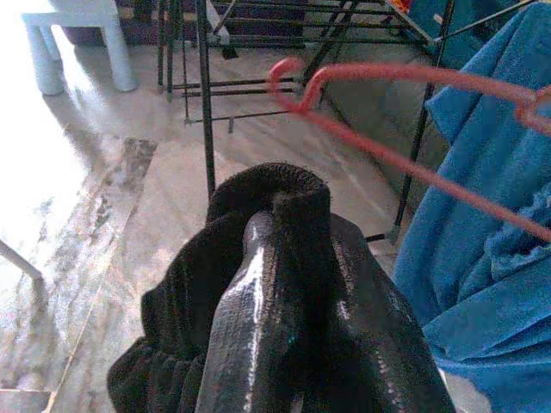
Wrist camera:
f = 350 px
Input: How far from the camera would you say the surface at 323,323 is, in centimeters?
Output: The camera is 6 centimeters from the surface at 323,323.
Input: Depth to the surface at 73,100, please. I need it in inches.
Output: Maybe 47 inches.
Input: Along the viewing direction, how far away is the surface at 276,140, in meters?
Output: The depth is 1.25 meters.
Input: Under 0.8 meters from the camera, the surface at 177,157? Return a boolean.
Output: False
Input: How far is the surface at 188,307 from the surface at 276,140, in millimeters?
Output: The distance is about 1167 millimeters.
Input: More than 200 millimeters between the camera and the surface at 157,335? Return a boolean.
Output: False
